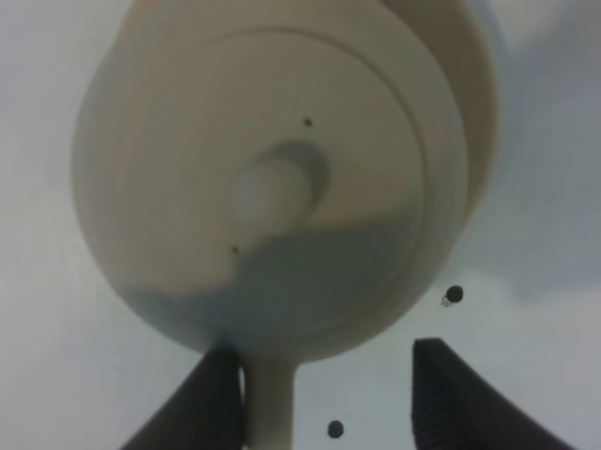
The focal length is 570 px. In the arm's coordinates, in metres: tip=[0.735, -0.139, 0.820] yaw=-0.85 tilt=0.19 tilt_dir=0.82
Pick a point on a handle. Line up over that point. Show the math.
Handle: at (270, 405)
Spot straight below the gripper: (307, 279)
Offset right in the image ~ -0.010 m
Offset up in the image ~ -0.006 m
Image right, in the arm's axes = (cos(yaw), sin(yaw)) = (cos(-0.85), sin(-0.85)) = (0.660, -0.751)
Image up, in the arm's axes = (-sin(yaw), cos(yaw)) = (0.751, 0.660)
Move = offset right * image right + offset up * image up = -0.010 * (0.660, -0.751) + (-0.006) * (0.751, 0.660) = (-0.011, 0.004) m
Goal = tip + move = (0.735, -0.139) + (-0.011, 0.004) = (0.724, -0.135) m
Length of the move = sqrt((-0.011)**2 + 0.004**2) = 0.012 m
Lined up before moving (within 0.02 m)? 0.012 < 0.02, so yes
